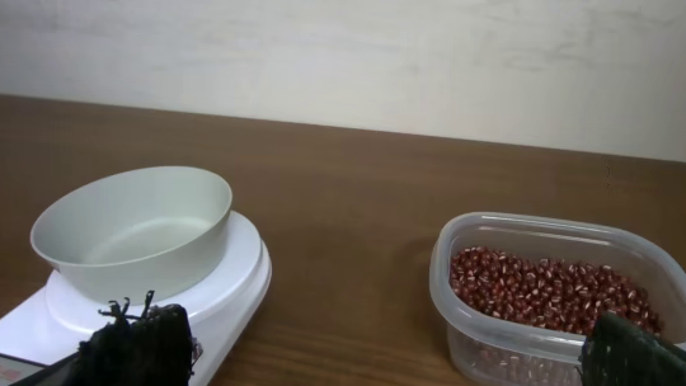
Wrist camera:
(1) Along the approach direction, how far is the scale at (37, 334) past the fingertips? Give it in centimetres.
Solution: ~12.4 centimetres.
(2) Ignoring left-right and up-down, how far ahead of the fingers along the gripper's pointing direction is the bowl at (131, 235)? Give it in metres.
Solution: ~0.202 metres.
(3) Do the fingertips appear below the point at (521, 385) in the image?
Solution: No.
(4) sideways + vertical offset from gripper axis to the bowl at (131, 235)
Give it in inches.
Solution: Left 8.2 inches; down 4.1 inches.
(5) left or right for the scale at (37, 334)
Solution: Left.
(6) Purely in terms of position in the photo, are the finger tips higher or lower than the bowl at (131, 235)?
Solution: Lower.
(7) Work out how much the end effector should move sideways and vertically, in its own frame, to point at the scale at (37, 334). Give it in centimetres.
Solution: Left 23.0 centimetres; down 12.8 centimetres.
